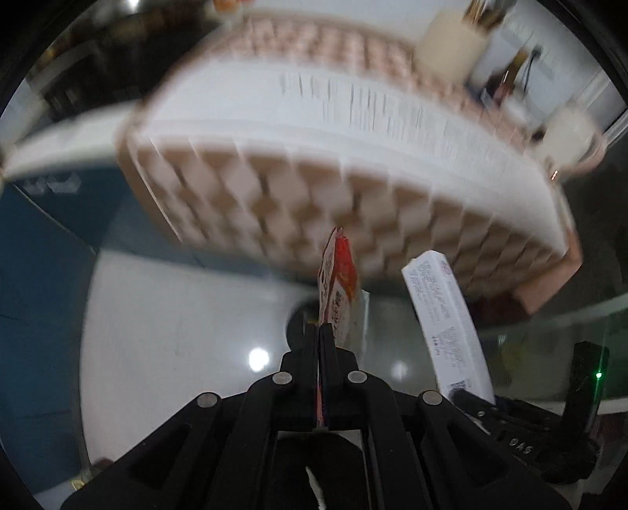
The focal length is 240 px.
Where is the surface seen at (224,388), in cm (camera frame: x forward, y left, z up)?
(82.9, 36.7, -49.4)

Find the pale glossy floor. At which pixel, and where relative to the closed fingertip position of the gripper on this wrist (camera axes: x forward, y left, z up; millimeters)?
(176,334), offset (734, 585, -252)

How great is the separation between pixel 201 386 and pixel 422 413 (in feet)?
3.31

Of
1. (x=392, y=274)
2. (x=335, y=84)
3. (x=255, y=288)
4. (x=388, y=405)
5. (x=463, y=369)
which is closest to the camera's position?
(x=388, y=405)

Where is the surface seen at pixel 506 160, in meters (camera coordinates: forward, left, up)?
(0.324, -0.372, 0.206)

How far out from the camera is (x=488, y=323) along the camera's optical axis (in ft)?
2.79

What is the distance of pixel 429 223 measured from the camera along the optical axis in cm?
33.4

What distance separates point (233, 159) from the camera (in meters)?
0.26

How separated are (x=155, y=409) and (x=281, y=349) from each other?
0.66m

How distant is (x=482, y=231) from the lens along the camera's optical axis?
0.33 meters

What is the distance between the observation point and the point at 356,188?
288 mm

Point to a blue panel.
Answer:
(42, 243)

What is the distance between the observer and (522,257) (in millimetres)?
372

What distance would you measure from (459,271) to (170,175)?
1.900ft

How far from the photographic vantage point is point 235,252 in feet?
1.63

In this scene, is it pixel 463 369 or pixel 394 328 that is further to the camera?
pixel 394 328

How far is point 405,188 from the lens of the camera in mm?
277

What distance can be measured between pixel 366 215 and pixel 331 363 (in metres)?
0.28

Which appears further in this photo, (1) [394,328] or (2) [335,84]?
(1) [394,328]
